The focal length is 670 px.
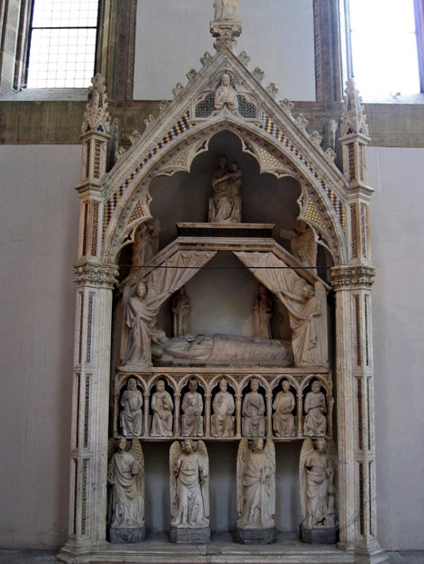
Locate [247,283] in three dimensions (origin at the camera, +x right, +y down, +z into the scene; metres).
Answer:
(0.46, 0.02, 8.64)

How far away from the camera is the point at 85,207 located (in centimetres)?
743

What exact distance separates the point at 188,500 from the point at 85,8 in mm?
7130

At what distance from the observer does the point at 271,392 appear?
298 inches

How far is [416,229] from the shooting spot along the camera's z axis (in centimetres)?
862

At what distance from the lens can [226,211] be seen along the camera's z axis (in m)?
8.22

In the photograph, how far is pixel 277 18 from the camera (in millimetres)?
9298

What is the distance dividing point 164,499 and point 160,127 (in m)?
4.34

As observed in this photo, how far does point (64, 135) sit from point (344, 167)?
374cm

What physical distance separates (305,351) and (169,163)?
2.64 metres

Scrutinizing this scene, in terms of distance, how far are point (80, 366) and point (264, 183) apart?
3424 millimetres

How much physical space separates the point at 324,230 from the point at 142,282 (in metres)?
2.18

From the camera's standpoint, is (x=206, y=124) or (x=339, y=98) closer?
(x=206, y=124)

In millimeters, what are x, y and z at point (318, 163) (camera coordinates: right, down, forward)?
(1187, -1335, 7519)

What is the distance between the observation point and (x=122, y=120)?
8964 millimetres

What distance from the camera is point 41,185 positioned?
28.7ft

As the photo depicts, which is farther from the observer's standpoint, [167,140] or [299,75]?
[299,75]

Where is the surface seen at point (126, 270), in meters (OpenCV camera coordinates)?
(-1.04, -0.15, 8.27)

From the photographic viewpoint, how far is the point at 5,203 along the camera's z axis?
8737 mm

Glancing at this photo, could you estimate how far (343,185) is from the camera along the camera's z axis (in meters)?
7.49

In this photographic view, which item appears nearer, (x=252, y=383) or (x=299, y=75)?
(x=252, y=383)
